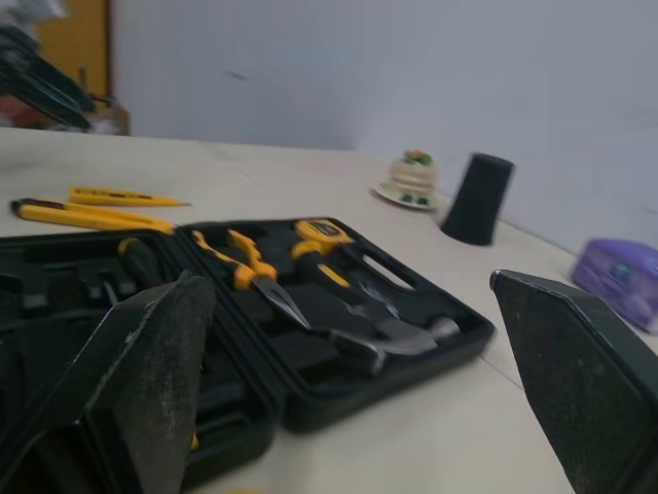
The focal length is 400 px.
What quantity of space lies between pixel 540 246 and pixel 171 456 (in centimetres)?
67.6

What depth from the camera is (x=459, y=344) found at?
288 mm

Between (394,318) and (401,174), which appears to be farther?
(401,174)

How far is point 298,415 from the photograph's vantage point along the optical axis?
21.3cm

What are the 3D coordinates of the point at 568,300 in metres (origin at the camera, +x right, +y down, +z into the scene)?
(0.044, 0.010, 0.072)

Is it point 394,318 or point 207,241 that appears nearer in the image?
point 394,318

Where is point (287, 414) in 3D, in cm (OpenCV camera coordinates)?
(-2.0, 8.9, 21.5)

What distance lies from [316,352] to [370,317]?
65mm

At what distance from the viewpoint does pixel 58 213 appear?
0.380m

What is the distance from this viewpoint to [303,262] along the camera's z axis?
352 mm

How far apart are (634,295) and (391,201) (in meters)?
0.367

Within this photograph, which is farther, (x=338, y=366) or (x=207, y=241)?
(x=207, y=241)

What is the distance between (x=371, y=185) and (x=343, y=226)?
1.060 feet

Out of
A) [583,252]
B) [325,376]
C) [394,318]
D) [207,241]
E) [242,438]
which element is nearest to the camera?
[242,438]

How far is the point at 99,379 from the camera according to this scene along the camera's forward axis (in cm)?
5.6

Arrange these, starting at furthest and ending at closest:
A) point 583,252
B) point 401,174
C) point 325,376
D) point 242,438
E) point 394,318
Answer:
point 401,174, point 583,252, point 394,318, point 325,376, point 242,438

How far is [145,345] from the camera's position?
0.209 feet

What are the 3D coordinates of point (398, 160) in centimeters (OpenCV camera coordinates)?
(12.6, -15.0, 69.5)

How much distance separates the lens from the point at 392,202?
0.687 m

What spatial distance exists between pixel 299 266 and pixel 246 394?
5.94 inches

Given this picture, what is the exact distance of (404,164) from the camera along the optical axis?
67.8 centimetres

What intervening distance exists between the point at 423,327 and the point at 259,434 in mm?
159

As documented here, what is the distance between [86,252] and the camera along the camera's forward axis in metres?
0.315
